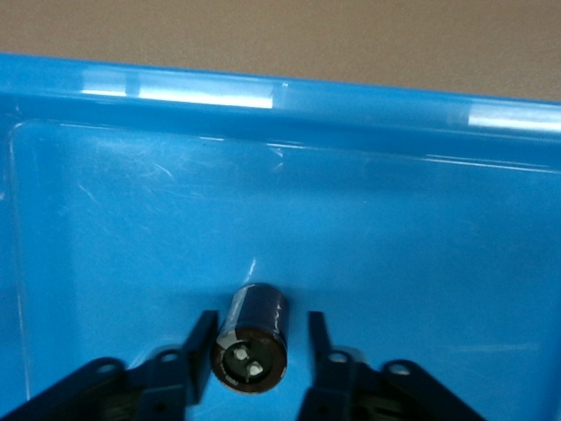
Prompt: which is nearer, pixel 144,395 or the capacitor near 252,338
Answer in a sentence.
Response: It's pixel 144,395.

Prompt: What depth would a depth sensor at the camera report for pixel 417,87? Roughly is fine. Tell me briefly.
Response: Estimated at 15 cm.

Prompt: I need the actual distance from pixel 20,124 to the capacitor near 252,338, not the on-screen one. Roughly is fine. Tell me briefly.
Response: Roughly 14 cm.

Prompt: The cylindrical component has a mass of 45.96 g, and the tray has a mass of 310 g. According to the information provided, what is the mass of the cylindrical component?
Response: 45.96 g

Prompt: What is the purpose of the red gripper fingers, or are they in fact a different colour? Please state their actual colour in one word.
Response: Black

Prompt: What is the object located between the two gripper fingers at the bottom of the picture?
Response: It is a dark cylindrical component with two metal terminals on its end, which appears to be a capacitor.

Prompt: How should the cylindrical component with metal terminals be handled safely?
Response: Avoid touching the terminals.

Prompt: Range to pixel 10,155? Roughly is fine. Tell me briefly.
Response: Roughly 16 cm.

